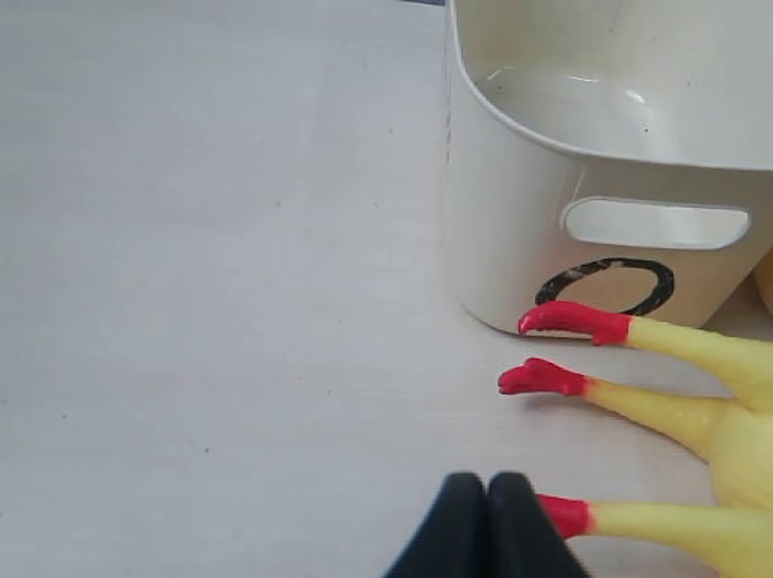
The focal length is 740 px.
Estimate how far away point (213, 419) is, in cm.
34.5
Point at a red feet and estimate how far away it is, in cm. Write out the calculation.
Location: (608, 327)
Edges: (524, 314), (627, 329)
Apparent span = sqrt((627 - 524)^2 + (329 - 314)^2) = 104 px
Real span ≈ 4.4 cm
Distance from the camera = focal length * real span / apparent span = 740 * 4.4 / 104 = 31.3 cm
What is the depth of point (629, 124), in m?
0.51
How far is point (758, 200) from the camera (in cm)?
30.2
